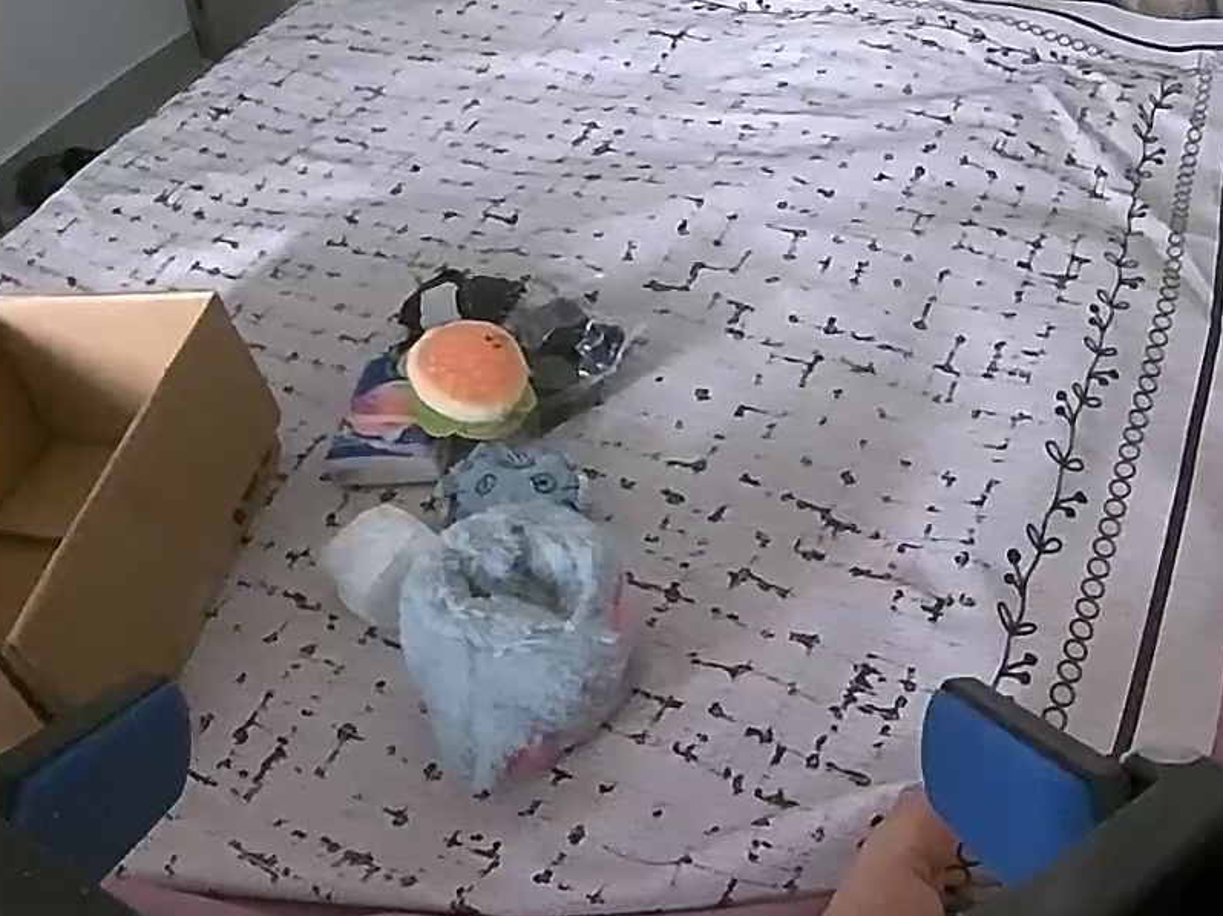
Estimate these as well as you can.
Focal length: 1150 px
**Question:** Is the width of the burger-shaped squishy smaller than 2 centimeters?
[A] No
[B] Yes
**Answer:** A

**Question:** In the image, is the burger-shaped squishy up or down from the fluffy blue slipper?
[A] up
[B] down
**Answer:** A

